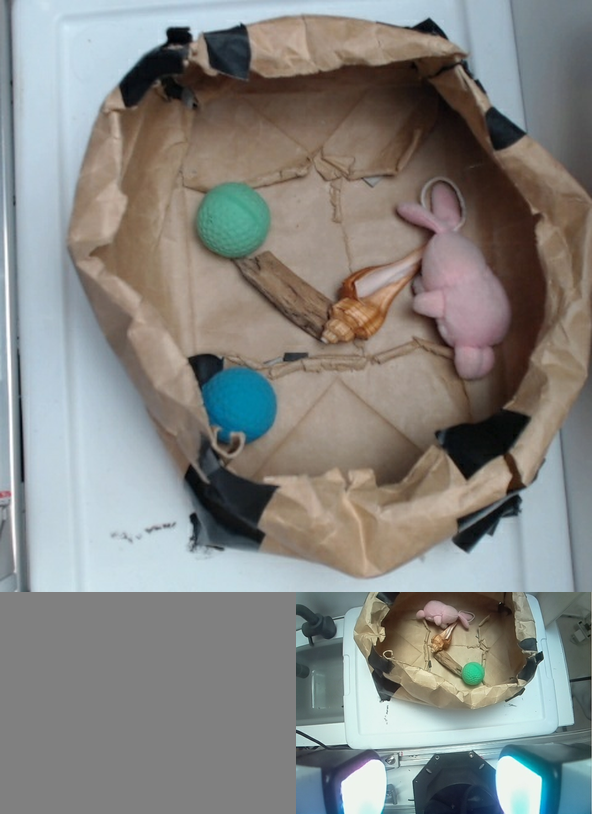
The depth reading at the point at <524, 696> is 28.4 centimeters.
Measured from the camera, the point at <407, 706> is 28.2 centimeters away.
